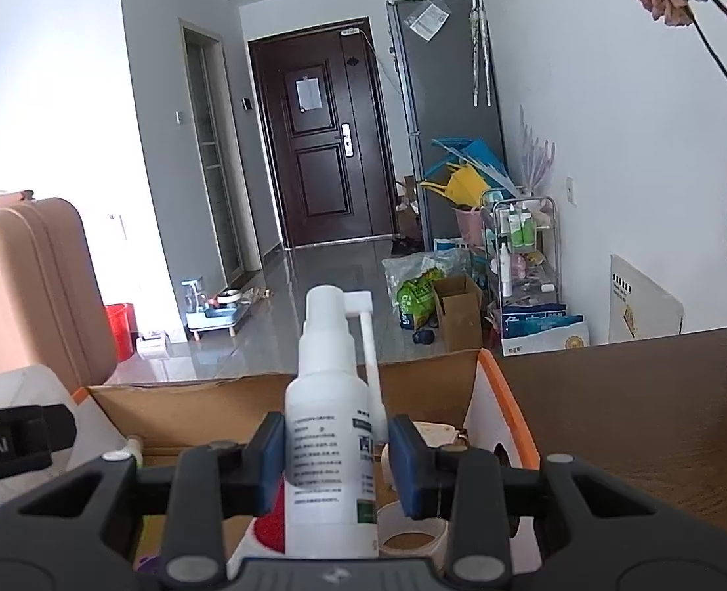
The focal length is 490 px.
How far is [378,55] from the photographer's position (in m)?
4.149

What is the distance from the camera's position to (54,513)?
0.216ft

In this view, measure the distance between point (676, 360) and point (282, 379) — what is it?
364mm

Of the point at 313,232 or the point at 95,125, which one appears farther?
the point at 313,232

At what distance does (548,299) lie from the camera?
1.851m

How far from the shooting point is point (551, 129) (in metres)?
1.715

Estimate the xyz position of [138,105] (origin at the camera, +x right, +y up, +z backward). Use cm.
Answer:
(-125.7, 108.6, -240.4)

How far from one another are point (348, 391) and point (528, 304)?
6.031ft

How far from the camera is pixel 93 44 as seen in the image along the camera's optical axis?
223.4 cm

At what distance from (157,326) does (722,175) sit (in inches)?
112.03

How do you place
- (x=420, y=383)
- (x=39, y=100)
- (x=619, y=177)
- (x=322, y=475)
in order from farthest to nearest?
(x=39, y=100) → (x=619, y=177) → (x=420, y=383) → (x=322, y=475)

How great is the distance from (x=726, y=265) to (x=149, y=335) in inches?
113.38

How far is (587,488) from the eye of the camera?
3.12 inches

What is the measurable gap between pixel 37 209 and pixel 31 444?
398 mm

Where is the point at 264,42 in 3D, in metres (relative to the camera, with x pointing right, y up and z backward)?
(-0.921, 2.445, -4.196)

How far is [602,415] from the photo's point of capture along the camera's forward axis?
0.348 meters

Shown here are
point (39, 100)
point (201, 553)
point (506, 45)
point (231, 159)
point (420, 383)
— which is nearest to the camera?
point (201, 553)

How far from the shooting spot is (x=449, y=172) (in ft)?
8.564

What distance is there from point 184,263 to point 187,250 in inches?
4.44

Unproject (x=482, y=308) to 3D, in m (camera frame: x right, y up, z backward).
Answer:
(0.539, -0.059, -2.171)

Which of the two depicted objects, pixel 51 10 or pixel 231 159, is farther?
pixel 231 159

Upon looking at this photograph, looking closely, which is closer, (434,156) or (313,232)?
(434,156)

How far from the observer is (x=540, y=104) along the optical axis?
1798mm
